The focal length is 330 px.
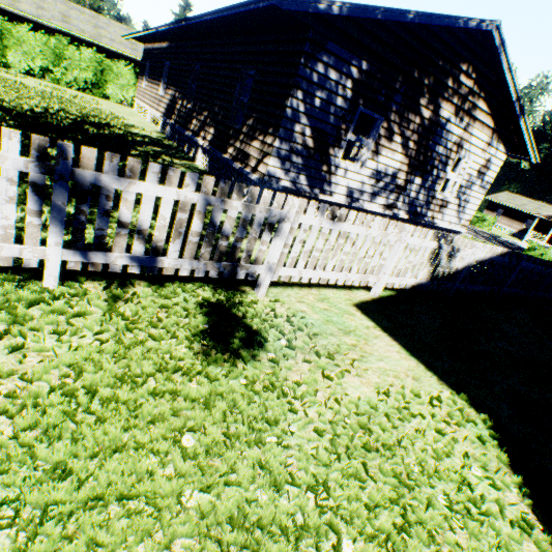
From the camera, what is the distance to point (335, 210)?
182 inches

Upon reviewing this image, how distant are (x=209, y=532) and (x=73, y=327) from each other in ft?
6.68

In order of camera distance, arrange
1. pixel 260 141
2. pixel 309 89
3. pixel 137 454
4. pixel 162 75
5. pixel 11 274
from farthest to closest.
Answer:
1. pixel 162 75
2. pixel 260 141
3. pixel 309 89
4. pixel 11 274
5. pixel 137 454

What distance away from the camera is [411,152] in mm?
10231

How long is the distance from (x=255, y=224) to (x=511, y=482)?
140 inches

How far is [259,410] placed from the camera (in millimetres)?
2781

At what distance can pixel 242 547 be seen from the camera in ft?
6.22

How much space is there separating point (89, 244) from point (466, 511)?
15.8ft

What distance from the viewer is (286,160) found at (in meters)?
8.24

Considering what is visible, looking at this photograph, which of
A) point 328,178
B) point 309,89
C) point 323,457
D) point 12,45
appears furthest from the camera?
point 12,45

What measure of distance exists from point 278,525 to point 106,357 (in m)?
1.75

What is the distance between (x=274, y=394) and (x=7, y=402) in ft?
6.41

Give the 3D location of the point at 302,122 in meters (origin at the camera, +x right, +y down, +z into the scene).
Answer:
(0.66, -3.77, 7.93)

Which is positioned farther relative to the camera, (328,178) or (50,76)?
(50,76)

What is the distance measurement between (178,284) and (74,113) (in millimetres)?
13164

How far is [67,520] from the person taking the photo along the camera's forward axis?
173cm

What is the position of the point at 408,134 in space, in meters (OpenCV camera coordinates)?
(4.00, -4.29, 9.77)

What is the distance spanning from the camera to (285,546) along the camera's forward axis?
1934 mm

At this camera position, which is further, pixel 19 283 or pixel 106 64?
pixel 106 64

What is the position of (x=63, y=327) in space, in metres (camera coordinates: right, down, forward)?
(-1.76, 0.42, 2.78)

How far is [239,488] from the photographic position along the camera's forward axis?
87.7 inches

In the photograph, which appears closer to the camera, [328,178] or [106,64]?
[328,178]

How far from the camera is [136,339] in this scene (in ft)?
9.96
